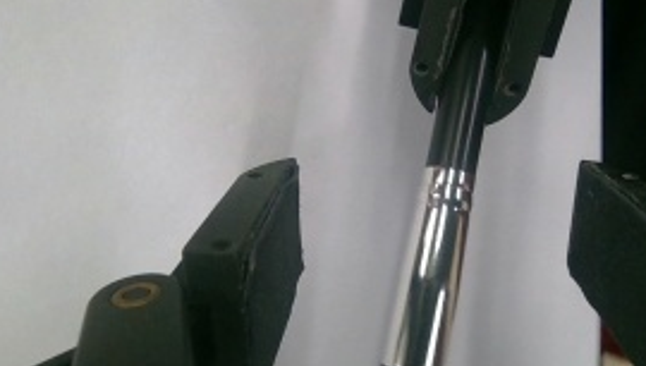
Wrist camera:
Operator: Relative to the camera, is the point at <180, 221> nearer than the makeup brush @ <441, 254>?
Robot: no
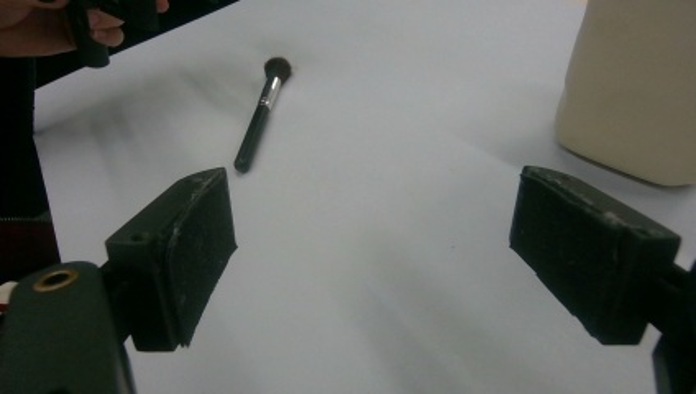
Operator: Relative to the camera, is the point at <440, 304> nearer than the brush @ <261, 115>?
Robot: yes
